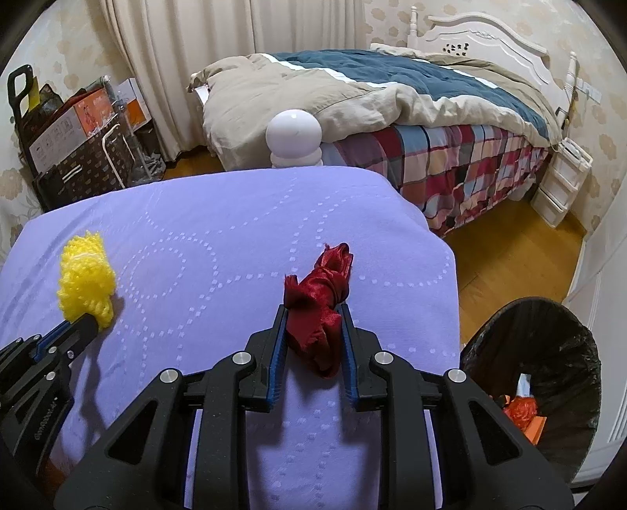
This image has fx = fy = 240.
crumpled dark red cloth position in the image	(321, 306)
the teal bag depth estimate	no teal bag in this image
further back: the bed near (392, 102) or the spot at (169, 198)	the bed near (392, 102)
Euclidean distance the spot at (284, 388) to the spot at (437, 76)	113 cm
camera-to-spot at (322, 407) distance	9 cm
